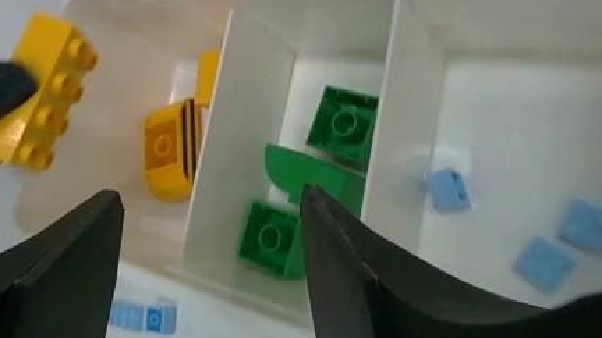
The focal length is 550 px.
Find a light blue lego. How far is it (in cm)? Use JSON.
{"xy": [544, 264], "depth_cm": 21.1}
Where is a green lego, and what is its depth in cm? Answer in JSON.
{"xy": [343, 125], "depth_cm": 26.7}
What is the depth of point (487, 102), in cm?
24.5
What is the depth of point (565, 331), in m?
0.04
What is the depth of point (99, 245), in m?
0.12
